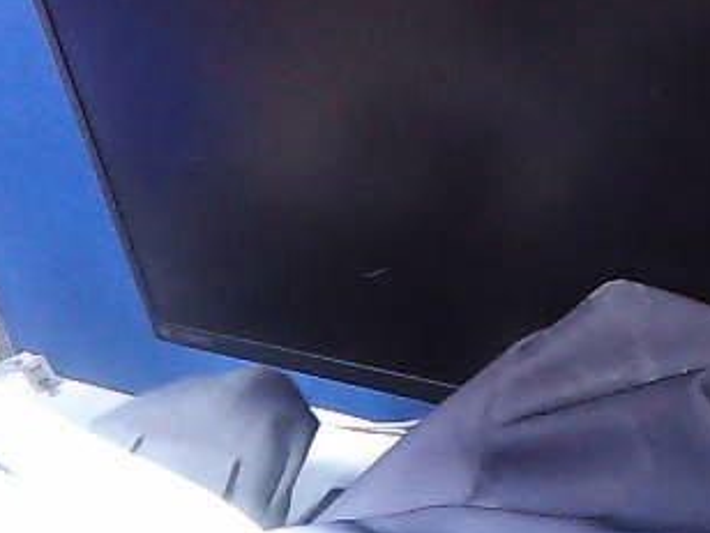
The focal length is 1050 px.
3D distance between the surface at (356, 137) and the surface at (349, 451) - 31.4 centimetres
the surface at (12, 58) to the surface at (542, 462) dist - 53.3 centimetres
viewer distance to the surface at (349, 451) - 65.2 centimetres
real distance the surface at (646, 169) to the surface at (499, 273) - 7.5 centimetres
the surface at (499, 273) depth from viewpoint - 37.8 centimetres
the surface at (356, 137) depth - 38.3 centimetres
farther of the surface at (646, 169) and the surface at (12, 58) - the surface at (12, 58)
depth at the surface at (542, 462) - 31.8 centimetres
